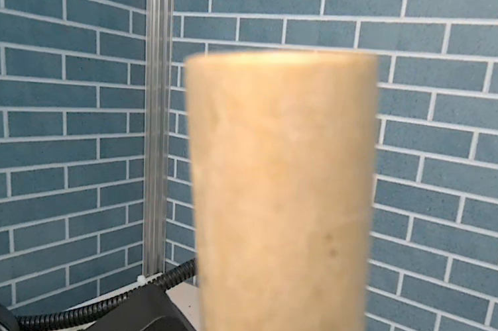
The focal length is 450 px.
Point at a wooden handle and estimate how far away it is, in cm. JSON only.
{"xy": [283, 110], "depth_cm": 4.9}
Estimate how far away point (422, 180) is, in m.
0.64
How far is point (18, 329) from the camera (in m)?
0.22
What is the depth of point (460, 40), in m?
0.58
